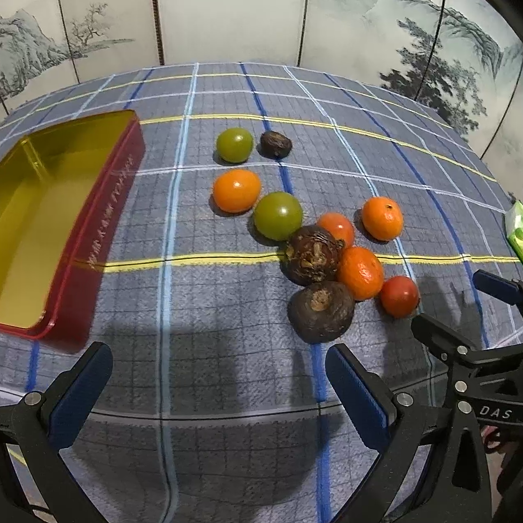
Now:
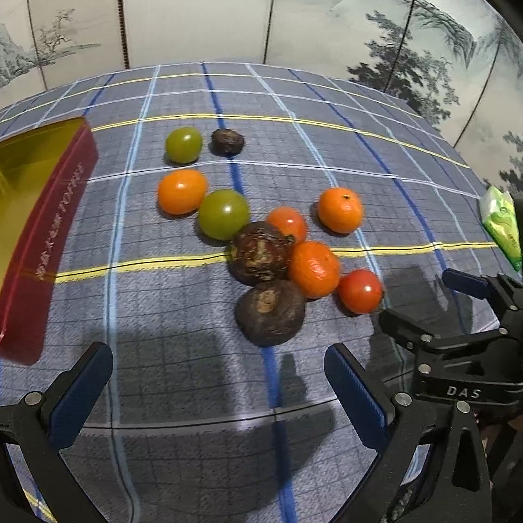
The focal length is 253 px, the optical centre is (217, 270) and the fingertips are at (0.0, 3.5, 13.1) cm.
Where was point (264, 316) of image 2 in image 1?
[318, 314]
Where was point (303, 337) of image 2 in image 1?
[347, 337]
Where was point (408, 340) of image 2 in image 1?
[443, 350]
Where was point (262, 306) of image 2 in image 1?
[316, 305]
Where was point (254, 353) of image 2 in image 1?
[304, 349]
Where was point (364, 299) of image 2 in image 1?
[403, 304]
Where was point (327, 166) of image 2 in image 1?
[367, 174]
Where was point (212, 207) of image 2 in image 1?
[268, 208]
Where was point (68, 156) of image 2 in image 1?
[120, 148]
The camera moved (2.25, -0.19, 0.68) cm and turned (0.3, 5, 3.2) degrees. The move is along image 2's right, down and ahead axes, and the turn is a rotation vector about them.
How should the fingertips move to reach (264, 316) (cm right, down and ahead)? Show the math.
Same point in image 1: (318, 314)
Lens distortion: too large to triangulate
Depth ≈ 13.8 cm
Right of the camera = (x − centre x) × depth ÷ focal length = (264 − 217) × 13.8 ÷ 253 = 2.6 cm
Down from the camera = (y − centre y) × depth ÷ focal length = (316 − 270) × 13.8 ÷ 253 = 2.5 cm
Offset = (right, down, depth) − fingertips = (2.6, 2.5, 13.8) − (0.0, 3.5, 13.1) = (2.6, -1.0, 0.7) cm
Would the fingertips close on that exact spot? maybe
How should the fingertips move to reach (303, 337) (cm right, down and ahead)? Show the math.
Same point in image 1: (347, 337)
Lens distortion: too large to triangulate
Depth ≈ 15.2 cm
Right of the camera ≈ 5.5 cm
Down from the camera ≈ 4.4 cm
Offset = (right, down, depth) − fingertips = (5.5, 4.4, 15.2) − (0.0, 3.5, 13.1) = (5.5, 0.9, 2.1) cm
Would the fingertips close on that exact spot? no
